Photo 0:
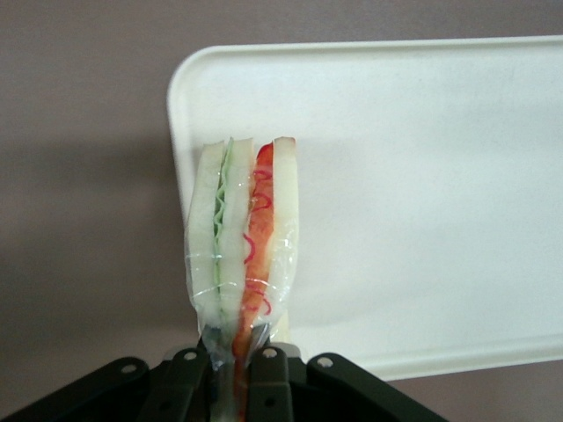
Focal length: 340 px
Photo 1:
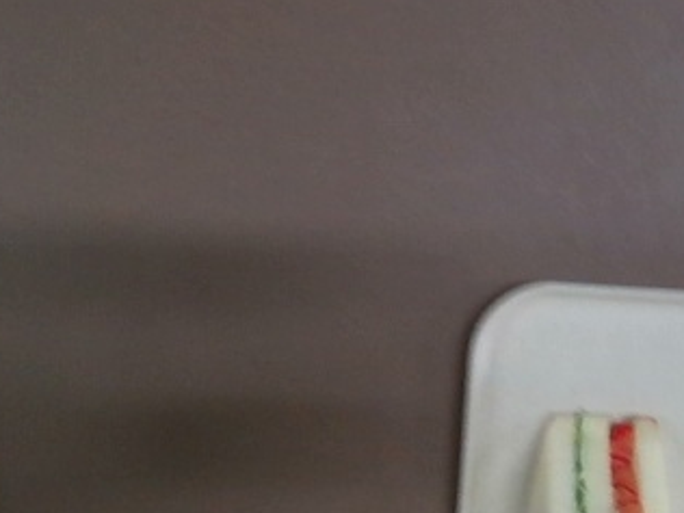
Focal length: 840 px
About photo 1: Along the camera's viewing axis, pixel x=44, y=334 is 37.8 centimetres out.
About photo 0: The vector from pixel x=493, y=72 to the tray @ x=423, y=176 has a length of 8.4 centimetres.
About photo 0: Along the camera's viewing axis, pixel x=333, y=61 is 22.5 centimetres out.
